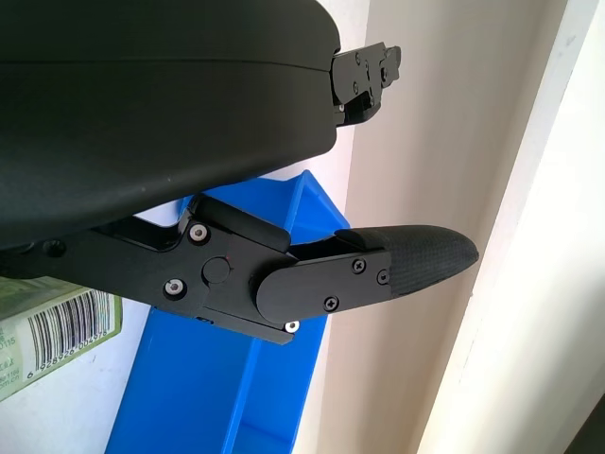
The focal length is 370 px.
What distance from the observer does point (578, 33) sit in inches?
8.26

